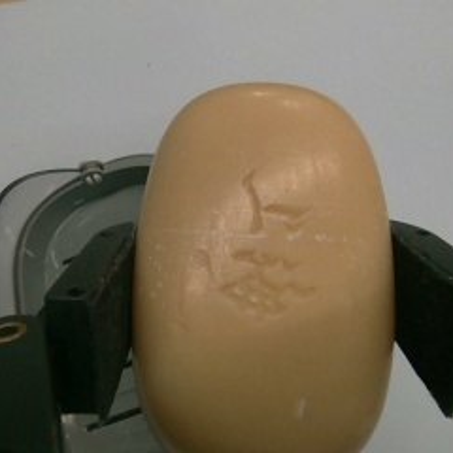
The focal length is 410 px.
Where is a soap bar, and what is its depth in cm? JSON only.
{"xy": [263, 299], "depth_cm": 7.7}
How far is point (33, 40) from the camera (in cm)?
27.2
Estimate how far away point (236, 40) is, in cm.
28.0
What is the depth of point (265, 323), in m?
0.07
